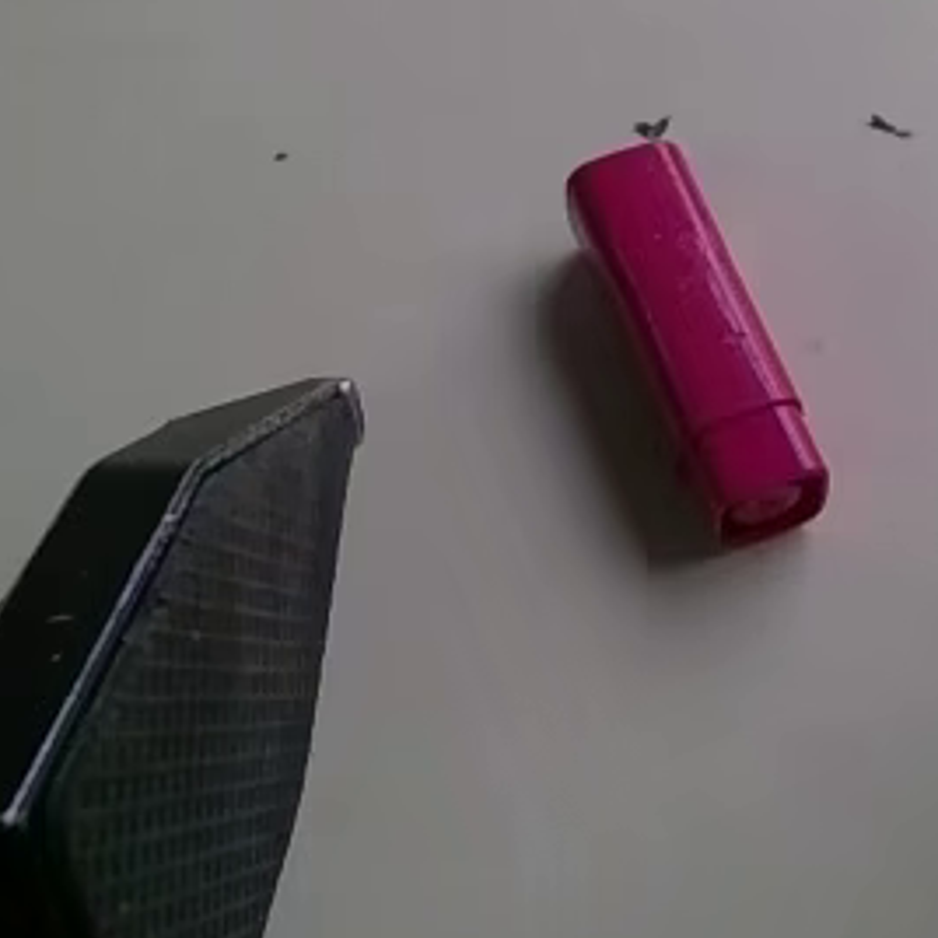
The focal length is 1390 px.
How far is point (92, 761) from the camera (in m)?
0.061
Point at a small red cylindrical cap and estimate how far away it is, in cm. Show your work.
Location: (642, 222)
Edge pixels: (612, 155), (786, 530)
Span in pixels = √((786 - 612)² + (530 - 155)²) = 413 px
Real span ≈ 3.3 cm
Depth = focal length · real span / span in pixels = 1390 · 3.3 / 413 = 11.1 cm
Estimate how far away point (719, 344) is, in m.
0.102
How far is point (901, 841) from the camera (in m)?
0.094
